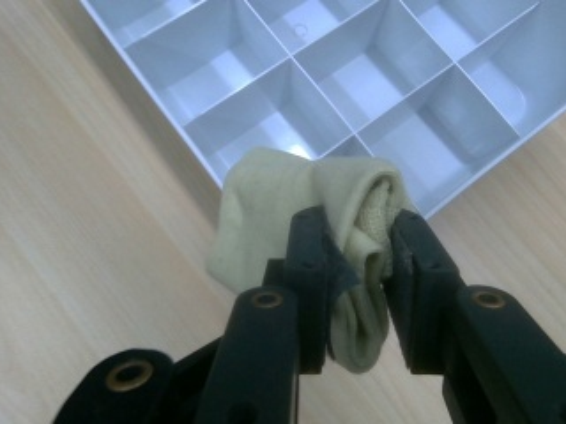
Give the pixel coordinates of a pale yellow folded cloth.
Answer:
(266, 209)

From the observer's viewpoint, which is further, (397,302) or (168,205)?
(168,205)

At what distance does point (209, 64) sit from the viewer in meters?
0.292

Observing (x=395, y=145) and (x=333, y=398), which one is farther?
(x=395, y=145)

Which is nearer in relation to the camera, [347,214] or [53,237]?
[347,214]

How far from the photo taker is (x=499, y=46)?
26.8 cm

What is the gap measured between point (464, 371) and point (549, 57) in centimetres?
27.5

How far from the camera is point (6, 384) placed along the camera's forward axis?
26.4cm

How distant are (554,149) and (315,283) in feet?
0.951

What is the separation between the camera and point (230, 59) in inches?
11.50

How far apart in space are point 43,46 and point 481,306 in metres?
0.349

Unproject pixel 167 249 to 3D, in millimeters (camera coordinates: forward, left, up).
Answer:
(272, 79, -26)

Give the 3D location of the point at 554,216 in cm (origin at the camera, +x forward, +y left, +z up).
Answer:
(26.6, -20.1, -0.3)

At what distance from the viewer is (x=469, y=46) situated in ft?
0.955

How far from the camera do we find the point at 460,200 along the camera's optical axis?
0.887 ft

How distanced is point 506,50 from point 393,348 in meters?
0.235

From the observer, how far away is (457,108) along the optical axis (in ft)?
0.831

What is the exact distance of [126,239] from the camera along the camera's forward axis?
275 millimetres
